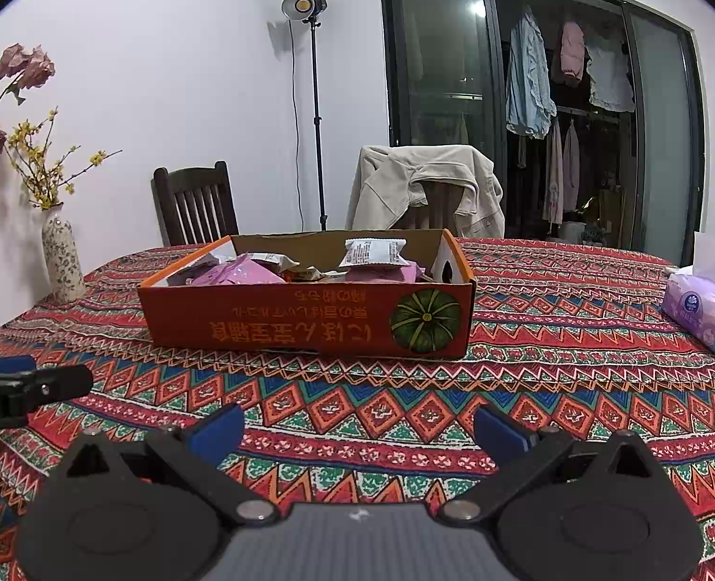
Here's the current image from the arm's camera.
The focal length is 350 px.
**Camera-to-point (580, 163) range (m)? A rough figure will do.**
2.8 m

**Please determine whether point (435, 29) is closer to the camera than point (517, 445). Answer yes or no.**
No

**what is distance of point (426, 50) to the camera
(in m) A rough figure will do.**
1.7 m

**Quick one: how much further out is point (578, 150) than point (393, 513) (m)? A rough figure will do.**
2.5 m

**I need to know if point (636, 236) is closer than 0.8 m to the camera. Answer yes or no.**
No

